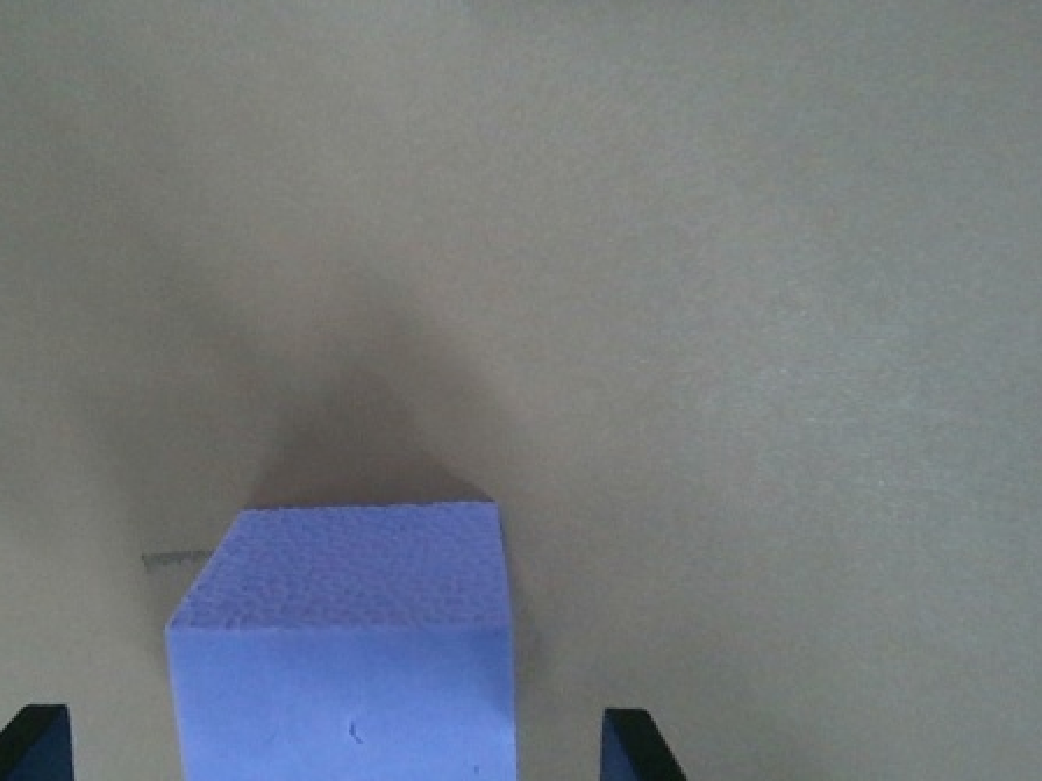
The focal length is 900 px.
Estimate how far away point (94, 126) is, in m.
0.192
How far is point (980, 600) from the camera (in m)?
0.203
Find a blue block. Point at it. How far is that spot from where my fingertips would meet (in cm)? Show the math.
Where the fingertips would meet: at (336, 759), depth ≈ 16.4 cm
Blue block: at (343, 665), depth ≈ 14.6 cm
Forward = object depth - fingertip depth = 14.6 - 16.4 = -1.8 cm
Right of the fingertips ≈ 0.2 cm
Down from the fingertips ≈ -2.2 cm
Distance = √(forward² + right² + down²) = √((-1.8)² + 0.2² + (-2.2)²) = 2.8 cm
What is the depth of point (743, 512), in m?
0.202
